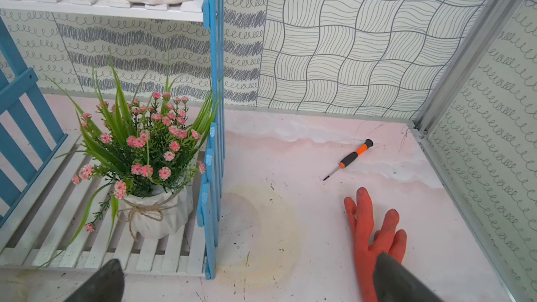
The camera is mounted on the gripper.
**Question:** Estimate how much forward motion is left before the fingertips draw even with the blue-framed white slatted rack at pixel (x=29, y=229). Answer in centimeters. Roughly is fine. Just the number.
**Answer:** 18

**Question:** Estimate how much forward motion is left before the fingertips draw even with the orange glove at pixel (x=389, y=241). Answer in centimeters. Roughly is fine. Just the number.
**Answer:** 18

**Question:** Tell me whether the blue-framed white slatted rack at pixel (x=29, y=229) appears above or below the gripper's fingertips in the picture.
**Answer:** Above

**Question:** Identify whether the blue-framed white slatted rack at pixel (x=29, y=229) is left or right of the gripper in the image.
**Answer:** left

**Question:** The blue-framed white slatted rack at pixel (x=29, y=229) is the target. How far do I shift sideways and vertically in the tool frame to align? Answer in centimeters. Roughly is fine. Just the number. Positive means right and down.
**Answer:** [-29, 18]

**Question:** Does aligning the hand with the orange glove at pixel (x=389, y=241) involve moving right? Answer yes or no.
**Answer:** Yes

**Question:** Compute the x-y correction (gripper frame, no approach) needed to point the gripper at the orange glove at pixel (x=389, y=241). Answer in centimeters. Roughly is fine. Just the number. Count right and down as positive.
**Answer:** [19, 19]

